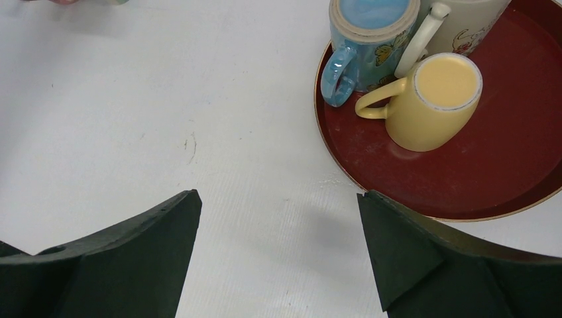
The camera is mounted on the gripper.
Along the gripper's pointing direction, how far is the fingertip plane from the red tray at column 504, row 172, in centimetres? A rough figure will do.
11 centimetres
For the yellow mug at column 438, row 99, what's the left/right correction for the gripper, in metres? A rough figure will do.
Right: 0.14 metres
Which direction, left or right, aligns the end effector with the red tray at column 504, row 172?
Right
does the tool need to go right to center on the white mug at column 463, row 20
Yes
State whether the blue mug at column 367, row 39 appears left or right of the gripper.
Right
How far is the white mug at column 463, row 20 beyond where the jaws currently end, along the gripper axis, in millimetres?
194 millimetres
